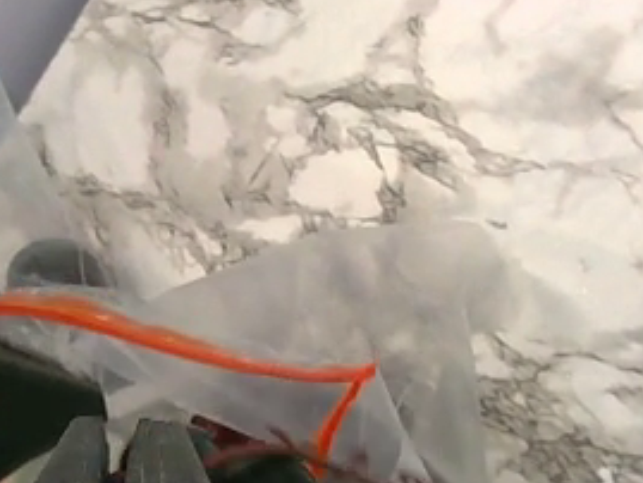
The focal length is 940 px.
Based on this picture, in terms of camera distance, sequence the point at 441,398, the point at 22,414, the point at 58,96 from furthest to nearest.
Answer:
the point at 58,96, the point at 441,398, the point at 22,414

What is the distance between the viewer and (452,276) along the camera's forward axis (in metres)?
0.47

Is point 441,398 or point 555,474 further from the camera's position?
point 441,398

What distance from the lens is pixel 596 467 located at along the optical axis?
0.41 meters

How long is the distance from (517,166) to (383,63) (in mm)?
102

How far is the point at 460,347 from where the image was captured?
0.46 metres

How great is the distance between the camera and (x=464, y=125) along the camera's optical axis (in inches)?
19.58

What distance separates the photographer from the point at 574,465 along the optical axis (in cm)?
41.4

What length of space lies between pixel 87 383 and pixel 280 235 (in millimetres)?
257

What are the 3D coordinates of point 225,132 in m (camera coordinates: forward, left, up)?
(0.566, 0.058, 0.064)

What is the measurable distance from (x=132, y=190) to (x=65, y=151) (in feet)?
0.24

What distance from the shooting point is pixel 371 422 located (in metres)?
0.27

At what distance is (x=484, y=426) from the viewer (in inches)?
17.19

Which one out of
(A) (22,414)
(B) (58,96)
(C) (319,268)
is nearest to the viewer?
(A) (22,414)

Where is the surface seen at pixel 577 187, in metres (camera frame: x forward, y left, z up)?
(0.459, -0.115, 0.024)

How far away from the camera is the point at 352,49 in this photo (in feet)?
1.79

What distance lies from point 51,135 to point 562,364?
37.8 centimetres

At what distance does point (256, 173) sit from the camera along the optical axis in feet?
1.79

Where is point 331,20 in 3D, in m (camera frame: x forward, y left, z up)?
(0.560, -0.003, 0.126)

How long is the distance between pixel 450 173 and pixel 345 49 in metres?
0.11

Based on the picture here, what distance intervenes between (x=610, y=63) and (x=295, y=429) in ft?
0.94
